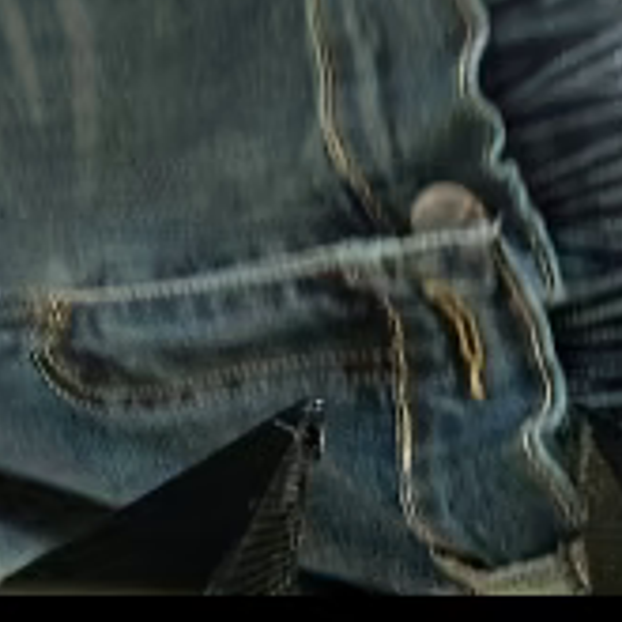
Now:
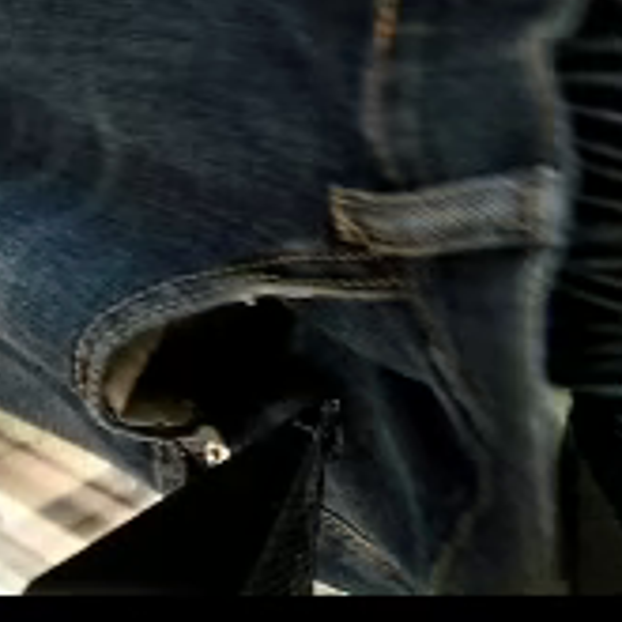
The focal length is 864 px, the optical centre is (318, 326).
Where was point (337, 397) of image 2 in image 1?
moved
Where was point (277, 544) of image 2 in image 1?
on the gripper
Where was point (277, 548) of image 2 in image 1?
on the gripper
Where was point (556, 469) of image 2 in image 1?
on the gripper
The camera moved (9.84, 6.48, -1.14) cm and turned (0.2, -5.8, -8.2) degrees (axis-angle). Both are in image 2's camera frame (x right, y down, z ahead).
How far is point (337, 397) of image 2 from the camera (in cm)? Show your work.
Match in image 1: it moved, so can't triangulate
Estimated depth ≈ 17.5 cm
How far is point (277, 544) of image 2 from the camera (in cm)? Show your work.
Match in image 1: it moves with the camera, so can't triangulate
Estimated depth ≈ 12.9 cm
